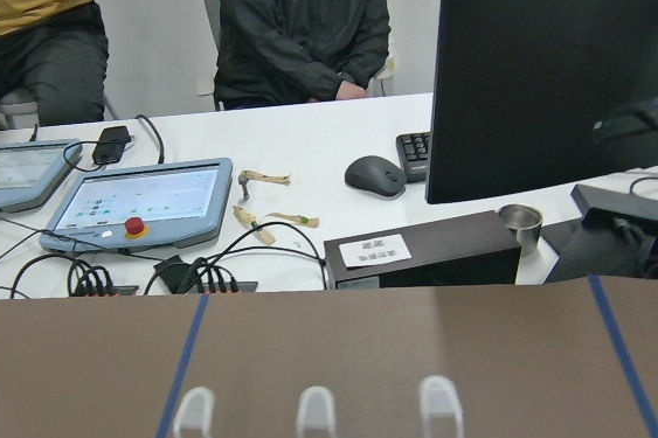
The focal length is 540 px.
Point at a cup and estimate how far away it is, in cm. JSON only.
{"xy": [521, 219], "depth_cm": 71.0}
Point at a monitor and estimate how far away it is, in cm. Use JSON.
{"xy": [537, 64], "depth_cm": 50.4}
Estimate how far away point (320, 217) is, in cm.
84.7
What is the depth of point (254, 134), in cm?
108.9
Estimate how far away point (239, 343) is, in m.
0.537
